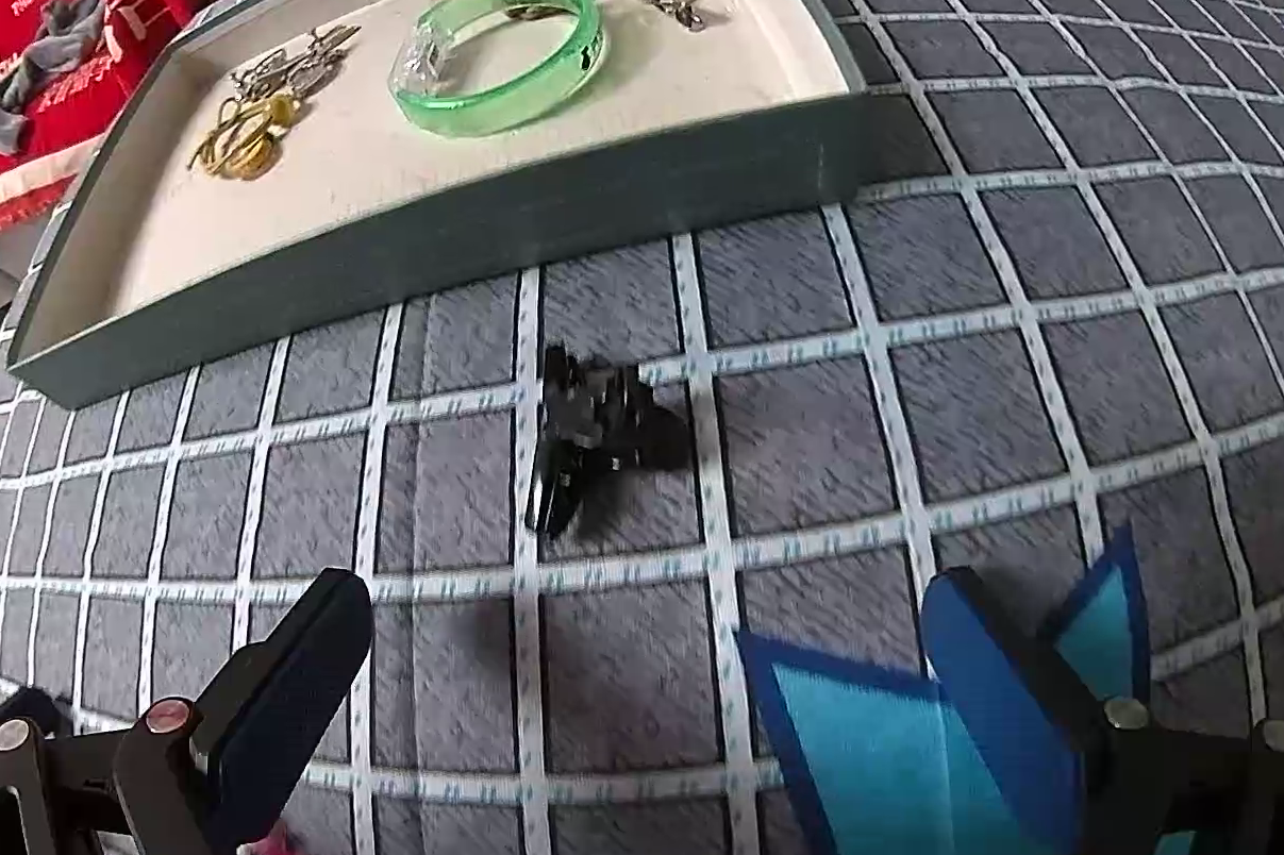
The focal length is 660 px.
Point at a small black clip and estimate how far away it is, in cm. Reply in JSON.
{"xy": [605, 423], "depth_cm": 12.5}
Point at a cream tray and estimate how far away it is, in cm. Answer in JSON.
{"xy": [168, 270], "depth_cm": 19.9}
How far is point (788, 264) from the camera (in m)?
0.152
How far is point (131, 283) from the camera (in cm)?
20.3
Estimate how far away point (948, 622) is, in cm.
9.7
